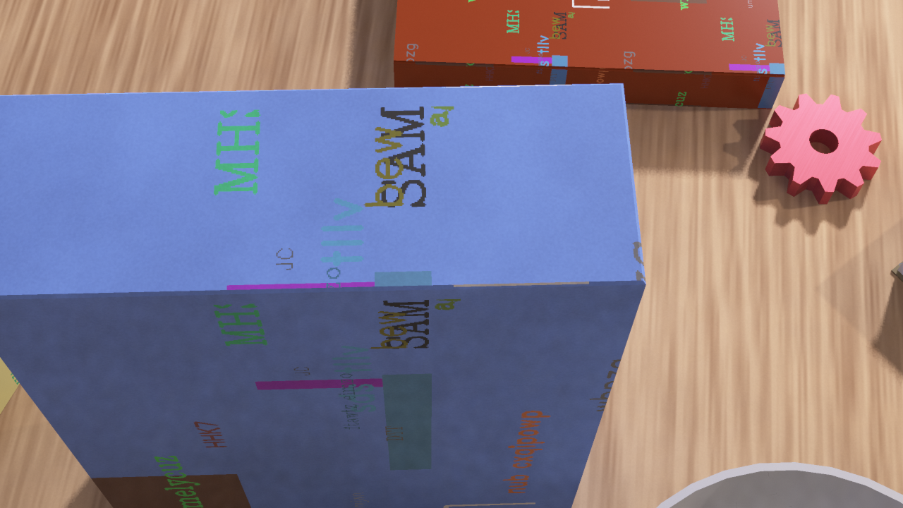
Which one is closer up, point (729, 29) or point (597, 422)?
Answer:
Point (597, 422).
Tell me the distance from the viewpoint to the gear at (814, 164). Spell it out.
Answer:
Fifty-eight centimetres.
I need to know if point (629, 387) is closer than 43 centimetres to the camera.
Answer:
No.
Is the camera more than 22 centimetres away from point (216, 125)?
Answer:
Yes.
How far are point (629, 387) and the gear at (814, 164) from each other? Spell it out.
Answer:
Thirteen centimetres.
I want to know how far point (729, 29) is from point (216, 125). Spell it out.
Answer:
Thirty-three centimetres.
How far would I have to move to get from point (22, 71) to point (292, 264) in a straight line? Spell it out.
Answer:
Thirty-four centimetres.
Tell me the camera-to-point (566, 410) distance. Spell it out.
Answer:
Thirty-nine centimetres.
